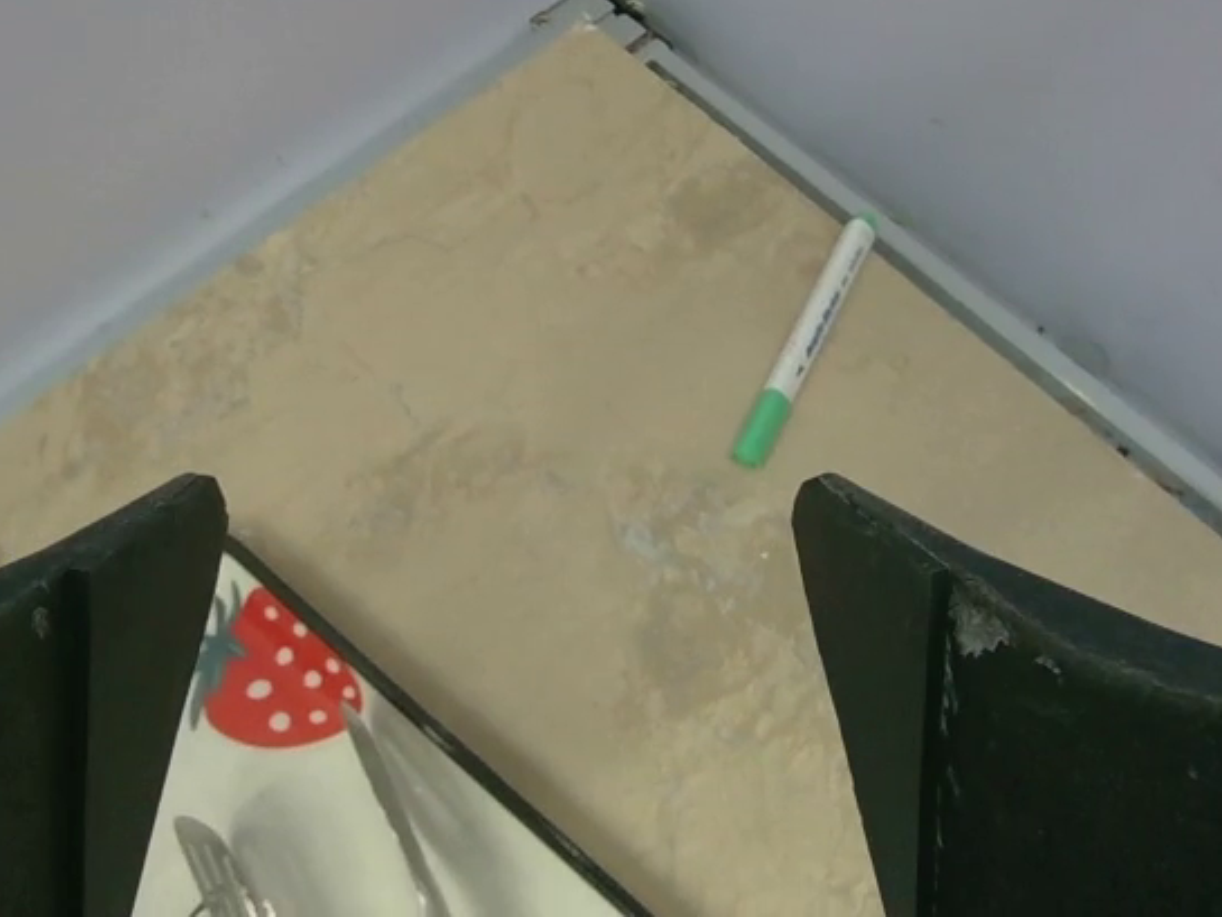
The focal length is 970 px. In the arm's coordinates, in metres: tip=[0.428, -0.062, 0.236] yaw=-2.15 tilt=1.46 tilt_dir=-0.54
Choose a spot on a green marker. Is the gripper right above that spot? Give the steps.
Green marker: at (803, 339)
Spot straight below the gripper: (705, 764)
Offset right in the image: about 0.056 m
Offset up in the image: about 0.155 m
Image right, in the arm's axes = (cos(yaw), sin(yaw)) = (cos(-2.15), sin(-2.15)) = (-0.547, -0.837)
Image up, in the arm's axes = (-sin(yaw), cos(yaw)) = (0.837, -0.547)
Move = offset right * image right + offset up * image up = 0.056 * (-0.547, -0.837) + 0.155 * (0.837, -0.547) = (0.099, -0.132) m
Goal = tip + move = (0.428, -0.062) + (0.099, -0.132) = (0.527, -0.194) m
Length of the move = sqrt(0.099^2 + (-0.132)^2) = 0.165 m
Lined up (within 0.02 m)? 0.165 >= 0.02, so no
